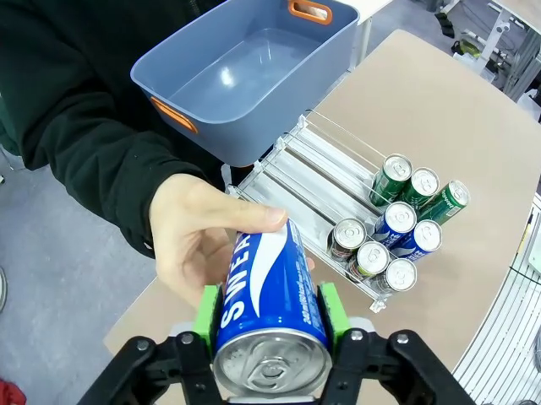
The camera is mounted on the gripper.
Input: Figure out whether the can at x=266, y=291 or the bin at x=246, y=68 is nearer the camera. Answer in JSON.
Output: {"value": "can"}
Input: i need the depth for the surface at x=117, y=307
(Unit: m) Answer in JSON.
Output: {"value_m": 1.424}
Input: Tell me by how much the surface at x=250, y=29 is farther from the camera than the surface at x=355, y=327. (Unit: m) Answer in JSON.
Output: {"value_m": 0.341}
